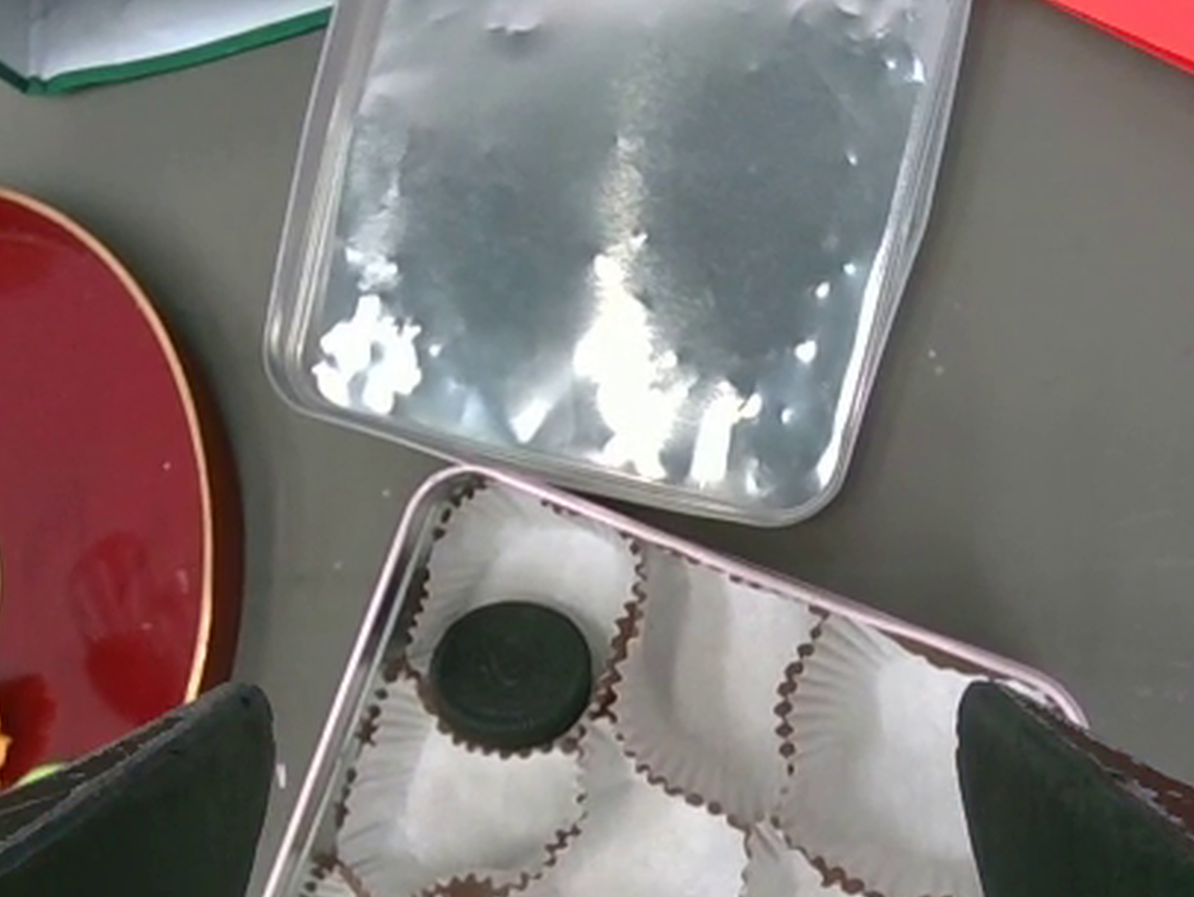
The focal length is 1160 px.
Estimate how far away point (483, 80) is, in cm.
34.9
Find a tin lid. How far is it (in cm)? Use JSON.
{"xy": [624, 136], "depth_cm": 33.8}
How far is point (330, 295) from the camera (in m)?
0.36
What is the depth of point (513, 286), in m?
0.35
